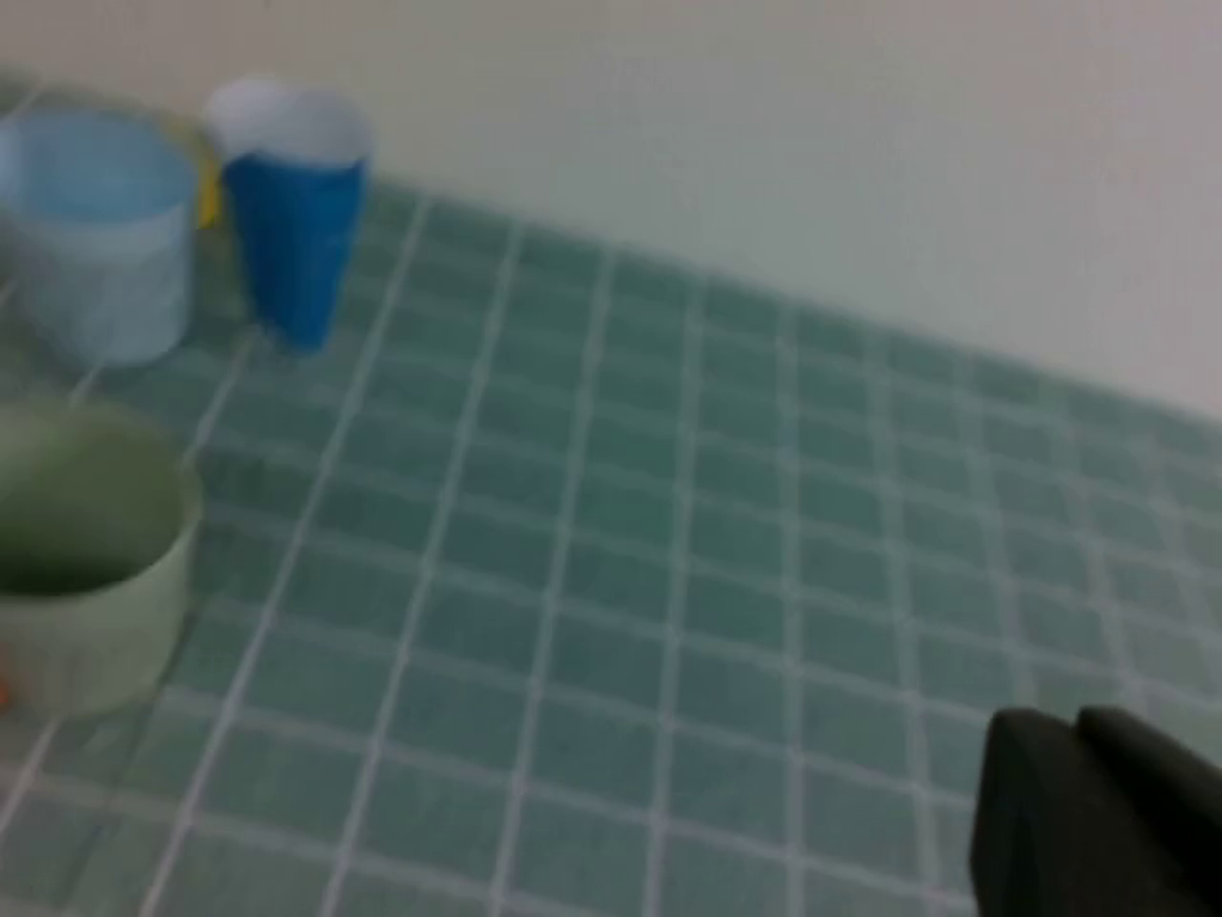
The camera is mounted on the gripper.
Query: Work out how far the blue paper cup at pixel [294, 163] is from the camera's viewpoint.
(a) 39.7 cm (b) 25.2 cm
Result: (a)
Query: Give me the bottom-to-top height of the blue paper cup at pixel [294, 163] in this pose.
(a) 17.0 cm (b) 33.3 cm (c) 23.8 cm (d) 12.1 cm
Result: (d)
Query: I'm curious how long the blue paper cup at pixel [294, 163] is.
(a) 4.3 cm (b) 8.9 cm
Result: (b)
